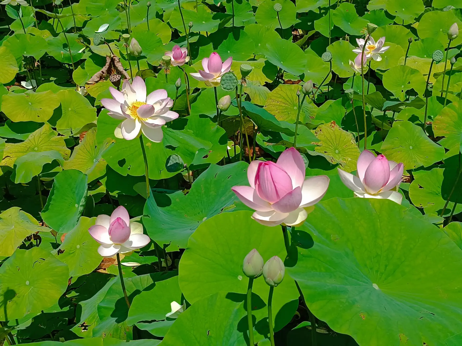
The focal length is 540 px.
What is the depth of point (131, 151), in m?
1.946
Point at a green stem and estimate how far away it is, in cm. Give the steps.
Position in the image: (427, 96)
Edge pixels: (423, 131), (432, 59)
Apparent span = sqrt((432 - 423)^2 + (131 - 59)^2) = 73 px
Real span: about 30.4 cm
Depth = focal length * real span / apparent span = 540 * 30.4 / 73 = 224.9 cm
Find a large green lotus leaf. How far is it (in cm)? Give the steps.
Position in the image: (226, 263)
Edge pixels: (190, 236), (297, 299)
Apparent span = sqrt((297 - 190)^2 + (299 - 236)^2) = 124 px
Real span: about 31.2 cm
Depth = focal length * real span / apparent span = 540 * 31.2 / 124 = 135.9 cm
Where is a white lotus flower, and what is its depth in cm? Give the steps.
Position in the image: (140, 110)
Edge pixels: (103, 98), (170, 121)
Apparent span = sqrt((170 - 103)^2 + (121 - 98)^2) = 71 px
Real span: about 21.2 cm
Depth = focal length * real span / apparent span = 540 * 21.2 / 71 = 161.2 cm
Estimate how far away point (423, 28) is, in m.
3.057
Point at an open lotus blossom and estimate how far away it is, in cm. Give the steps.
Position in the image: (281, 190)
Edge pixels: (237, 196), (328, 182)
Apparent span = sqrt((328 - 237)^2 + (196 - 182)^2) = 92 px
Real span: about 19.3 cm
Depth = focal length * real span / apparent span = 540 * 19.3 / 92 = 113.3 cm
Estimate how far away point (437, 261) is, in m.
1.258
